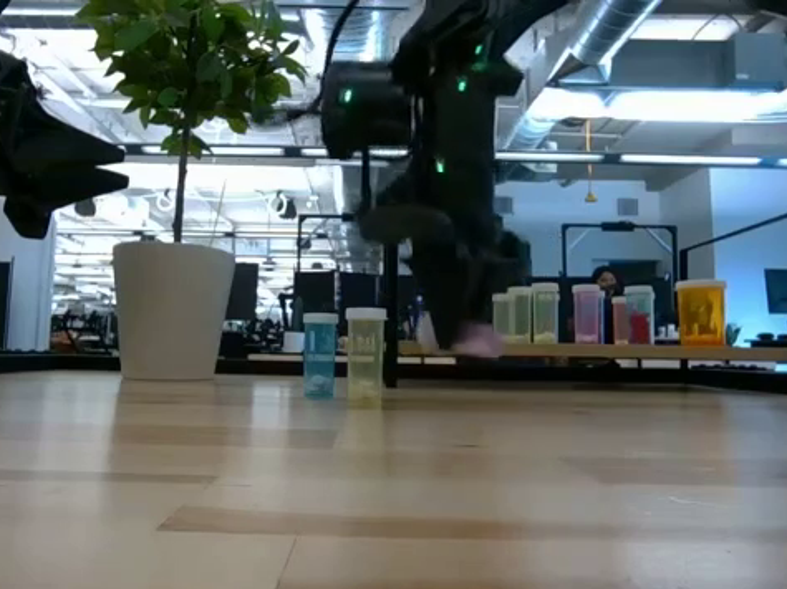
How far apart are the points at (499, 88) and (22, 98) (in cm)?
35.0
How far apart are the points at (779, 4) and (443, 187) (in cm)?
30.0
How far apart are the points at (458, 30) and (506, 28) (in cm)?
4.3
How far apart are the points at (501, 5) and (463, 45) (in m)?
0.04
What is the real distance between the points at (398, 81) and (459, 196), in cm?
9.7
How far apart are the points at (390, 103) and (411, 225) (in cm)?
11.8
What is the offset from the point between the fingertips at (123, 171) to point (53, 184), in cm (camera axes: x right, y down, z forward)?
-5.8, 1.1, 0.1
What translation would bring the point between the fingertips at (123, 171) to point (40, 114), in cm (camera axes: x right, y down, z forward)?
-4.3, -3.2, -4.3
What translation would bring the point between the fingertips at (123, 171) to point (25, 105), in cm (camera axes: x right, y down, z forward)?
-4.6, -3.5, -5.6
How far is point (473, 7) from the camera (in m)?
0.39
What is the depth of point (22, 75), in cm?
43.9
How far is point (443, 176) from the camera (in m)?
0.39
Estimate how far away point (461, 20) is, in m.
0.39
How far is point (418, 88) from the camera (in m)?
0.42
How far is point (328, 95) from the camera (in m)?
0.40
